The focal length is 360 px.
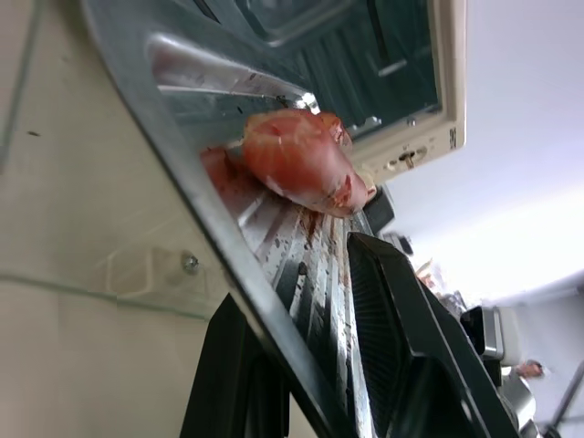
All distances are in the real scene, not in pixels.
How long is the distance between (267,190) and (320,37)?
1.184 feet

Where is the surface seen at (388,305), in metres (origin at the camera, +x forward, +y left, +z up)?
(0.066, -0.018, -0.016)

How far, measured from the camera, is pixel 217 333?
6.9cm

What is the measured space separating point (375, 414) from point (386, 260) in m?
0.030

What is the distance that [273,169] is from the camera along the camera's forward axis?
73mm

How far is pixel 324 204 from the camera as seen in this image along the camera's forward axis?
0.088 meters

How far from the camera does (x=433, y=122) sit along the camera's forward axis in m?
0.308

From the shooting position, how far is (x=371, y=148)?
33.7 cm

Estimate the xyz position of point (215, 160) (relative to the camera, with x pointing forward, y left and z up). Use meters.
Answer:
(0.071, 0.015, 0.012)

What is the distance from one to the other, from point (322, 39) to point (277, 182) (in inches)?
14.44

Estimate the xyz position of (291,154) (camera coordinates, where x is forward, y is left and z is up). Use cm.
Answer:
(7.3, 0.0, 1.3)

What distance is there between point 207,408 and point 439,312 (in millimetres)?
45

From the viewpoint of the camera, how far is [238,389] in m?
0.059

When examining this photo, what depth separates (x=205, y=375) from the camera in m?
0.063

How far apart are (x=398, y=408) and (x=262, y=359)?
0.083 feet

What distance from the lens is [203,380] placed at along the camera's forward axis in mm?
63

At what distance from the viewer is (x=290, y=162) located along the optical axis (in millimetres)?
73
